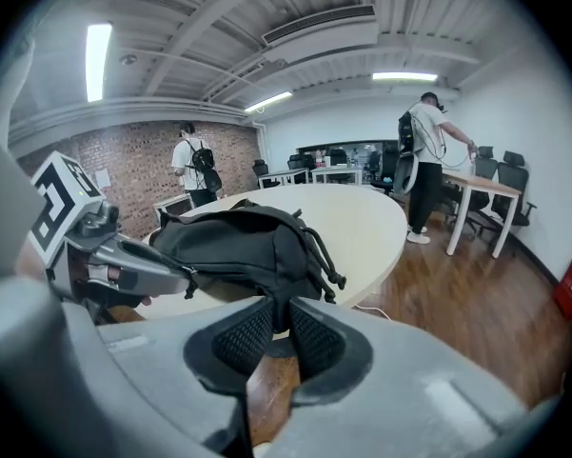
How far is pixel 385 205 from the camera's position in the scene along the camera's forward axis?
40.5 cm

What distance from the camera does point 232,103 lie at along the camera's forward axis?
2.906m

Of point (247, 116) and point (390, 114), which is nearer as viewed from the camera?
point (390, 114)

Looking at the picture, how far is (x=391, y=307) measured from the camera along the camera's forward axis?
0.839 meters

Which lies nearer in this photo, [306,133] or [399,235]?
[399,235]

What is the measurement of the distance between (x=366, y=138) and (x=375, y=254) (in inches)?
176.40

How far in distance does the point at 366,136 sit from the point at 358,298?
14.970 feet

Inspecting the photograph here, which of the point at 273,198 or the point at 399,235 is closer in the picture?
the point at 399,235

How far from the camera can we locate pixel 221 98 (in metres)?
2.376

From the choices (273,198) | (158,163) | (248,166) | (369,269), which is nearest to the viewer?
(369,269)

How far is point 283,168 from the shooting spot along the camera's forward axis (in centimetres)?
476.0

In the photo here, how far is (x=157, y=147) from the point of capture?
195.7 centimetres

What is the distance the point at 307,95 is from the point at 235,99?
1.823 meters

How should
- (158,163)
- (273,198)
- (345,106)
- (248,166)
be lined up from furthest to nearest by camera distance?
(248,166)
(345,106)
(158,163)
(273,198)

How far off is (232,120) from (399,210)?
4699 mm

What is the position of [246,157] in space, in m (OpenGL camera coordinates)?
(-1.266, 2.274, -4.175)

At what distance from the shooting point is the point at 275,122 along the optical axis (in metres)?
3.961

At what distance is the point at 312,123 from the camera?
3606 millimetres

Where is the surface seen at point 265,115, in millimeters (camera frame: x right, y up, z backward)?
(-579, 3215, -3401)

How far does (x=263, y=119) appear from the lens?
12.046ft

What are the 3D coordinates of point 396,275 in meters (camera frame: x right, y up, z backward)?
(0.993, -0.421, -1.080)

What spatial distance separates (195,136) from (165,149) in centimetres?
82.4

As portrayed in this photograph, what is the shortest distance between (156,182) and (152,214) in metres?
0.628
